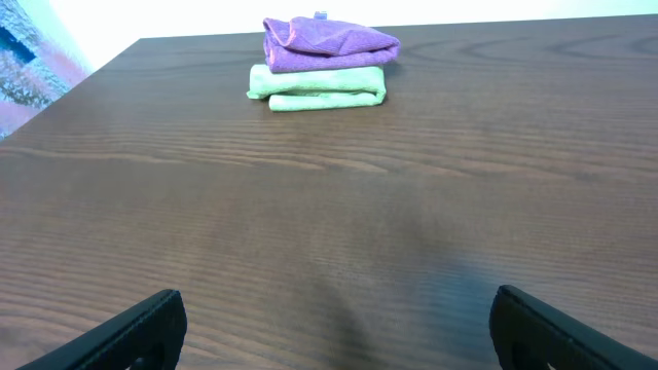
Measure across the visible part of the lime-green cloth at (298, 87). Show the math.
Real size ≈ 16.1 cm
Endpoints: (250, 87), (385, 88)
Apparent size = sqrt((385 - 250)^2 + (88 - 87)^2) = 135 px
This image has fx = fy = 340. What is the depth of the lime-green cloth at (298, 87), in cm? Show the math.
Depth = focal length * real size / apparent size = 340 * 16.1 / 135 = 40.5 cm
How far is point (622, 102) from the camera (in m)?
0.35
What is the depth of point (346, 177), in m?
0.32
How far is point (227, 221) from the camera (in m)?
0.30
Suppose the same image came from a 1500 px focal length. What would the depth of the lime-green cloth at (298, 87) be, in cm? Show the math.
Depth = focal length * real size / apparent size = 1500 * 16.1 / 135 = 178.9 cm
